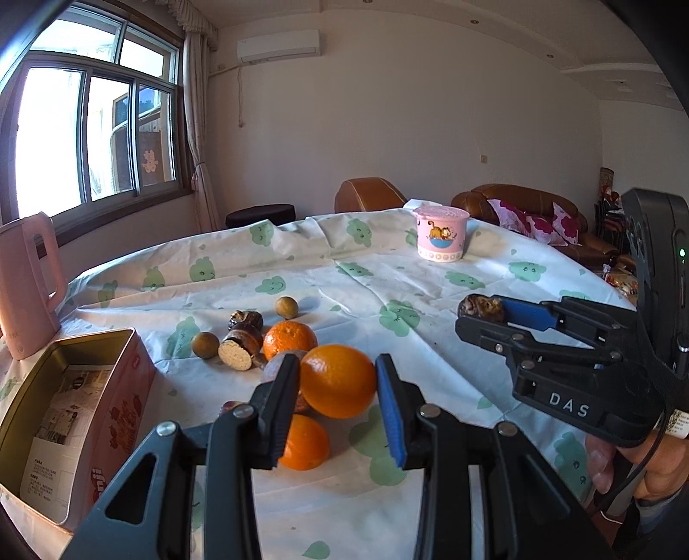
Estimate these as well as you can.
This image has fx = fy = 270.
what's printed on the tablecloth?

It has scattered green cartoon shapes on a white background.

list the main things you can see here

Oranges, small round brownish fruits, dark knobbly chunks, an open tin, a pink pitcher, a lidded pink tub, two grippers, a tablecloth, a sofa, a window and an air conditioner.

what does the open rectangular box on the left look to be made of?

It looks like thin metal, like a cookie tin, with a gold-coloured inside.

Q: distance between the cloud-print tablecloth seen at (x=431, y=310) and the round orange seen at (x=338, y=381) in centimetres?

21 centimetres

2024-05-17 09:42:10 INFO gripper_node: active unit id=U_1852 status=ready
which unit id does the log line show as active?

The active unit id is U_1852.

